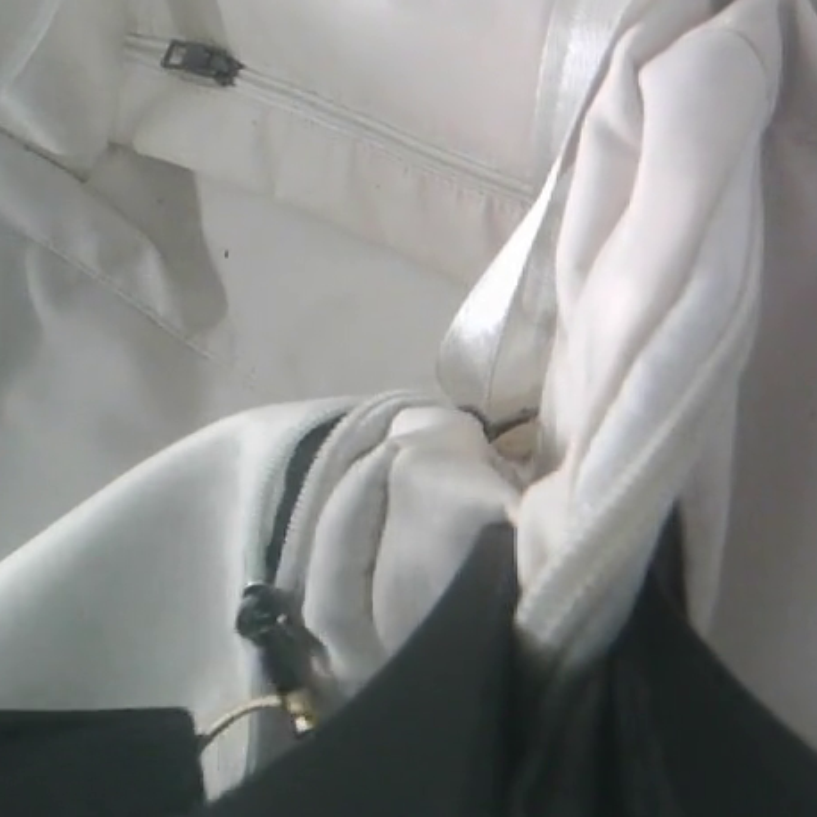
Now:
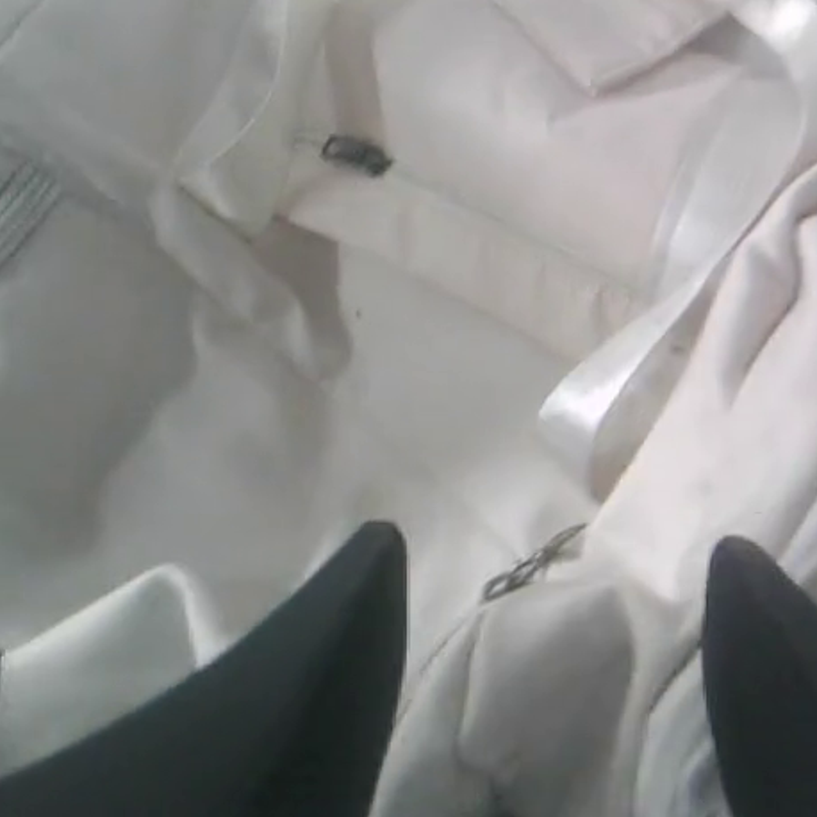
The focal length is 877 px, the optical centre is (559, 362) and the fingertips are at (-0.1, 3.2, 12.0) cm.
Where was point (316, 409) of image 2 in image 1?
[187, 369]
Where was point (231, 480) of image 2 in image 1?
[92, 461]
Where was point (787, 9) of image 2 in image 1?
out of view
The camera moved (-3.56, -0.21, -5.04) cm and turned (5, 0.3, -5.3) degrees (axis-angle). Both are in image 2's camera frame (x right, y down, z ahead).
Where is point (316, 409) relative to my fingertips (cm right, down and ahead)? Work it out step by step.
Same point in image 1: (187, 369)
Lens distortion: small
With the camera's turn undone = (187, 369) rotated by (-5, -0.3, 5.3) degrees = (178, 411)
Disparity in x = 178 - 316 = -138 px
Pixels from centre = 178 - 559 = -381 px
Depth = (focal length · move right - pixels from centre · move ahead) / disparity = (877 · (-3.56) - (-381) · (-5.04)) / (-138) = (-3122.12 - 1920.24) / (-138) = -5042.36 / (-138) = 36.5 cm
Right of the camera = (x - centre x) · depth / focal length = (316 - 559) · 36.5 / 877 = -10.1 cm
Down from the camera = (y - centre y) · depth / focal length = (409 - 362) · 36.5 / 877 = 2.0 cm
From the fingertips = (right, down, depth) - fingertips = (-10.1, 2.0, 36.5) - (-0.1, 3.2, 12.0) = (-10.0, -1.2, 24.5) cm
Is that point where the fingertips would close? no
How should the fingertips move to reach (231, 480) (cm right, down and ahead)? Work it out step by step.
Same point in image 1: (92, 461)
Lens distortion: small
With the camera's turn undone = (92, 461) rotated by (-5, -0.3, 5.3) degrees = (70, 495)
Disparity in x = 70 - 231 = -161 px
Pixels from centre = 70 - 559 = -489 px
Depth = (focal length · move right - pixels from centre · move ahead) / disparity = (877 · (-3.56) - (-489) · (-5.04)) / (-161) = (-3122.12 - 2464.56) / (-161) = -5586.68 / (-161) = 34.7 cm
Right of the camera = (x - centre x) · depth / focal length = (231 - 559) · 34.7 / 877 = -13.0 cm
Down from the camera = (y - centre y) · depth / focal length = (480 - 362) · 34.7 / 877 = 4.7 cm
From the fingertips = (right, down, depth) - fingertips = (-13.0, 4.7, 34.7) - (-0.1, 3.2, 12.0) = (-12.9, 1.5, 22.7) cm
Is that point where the fingertips would close? no
